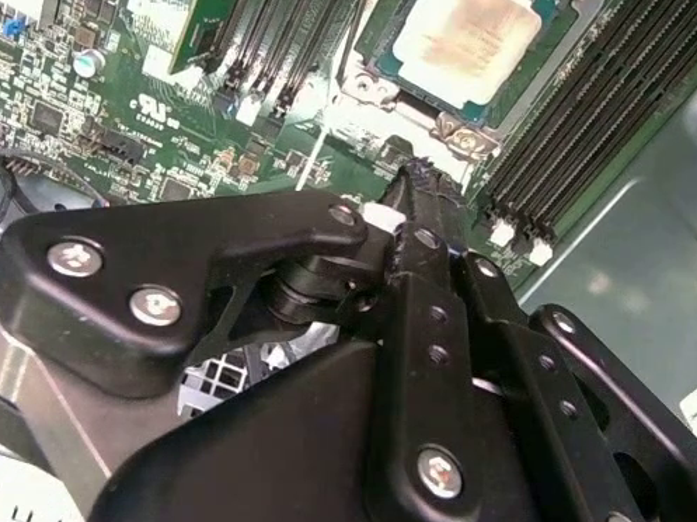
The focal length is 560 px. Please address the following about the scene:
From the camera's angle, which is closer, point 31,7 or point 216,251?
point 216,251

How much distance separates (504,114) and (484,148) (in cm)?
1.5

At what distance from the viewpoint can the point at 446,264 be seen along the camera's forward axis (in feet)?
0.38

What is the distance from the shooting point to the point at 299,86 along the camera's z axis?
215 millimetres

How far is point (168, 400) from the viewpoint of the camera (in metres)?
0.07

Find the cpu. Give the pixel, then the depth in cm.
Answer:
(476,24), 19.0 cm

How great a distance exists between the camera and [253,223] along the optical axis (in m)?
0.10

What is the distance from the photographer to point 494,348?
0.326ft

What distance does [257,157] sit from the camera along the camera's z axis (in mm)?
237

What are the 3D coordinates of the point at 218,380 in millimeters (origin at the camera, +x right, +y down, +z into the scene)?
(-54, 50, 238)

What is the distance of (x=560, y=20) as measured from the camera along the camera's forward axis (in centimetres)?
19.4

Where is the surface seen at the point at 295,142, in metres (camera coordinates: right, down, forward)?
(-0.022, -0.050, 0.232)

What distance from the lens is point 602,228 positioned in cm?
23.0

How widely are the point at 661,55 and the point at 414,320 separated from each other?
0.17 meters

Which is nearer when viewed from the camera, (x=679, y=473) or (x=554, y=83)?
(x=679, y=473)

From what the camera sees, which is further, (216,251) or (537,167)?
(537,167)

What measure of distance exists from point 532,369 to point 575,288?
0.16m

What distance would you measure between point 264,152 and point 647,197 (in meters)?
0.16
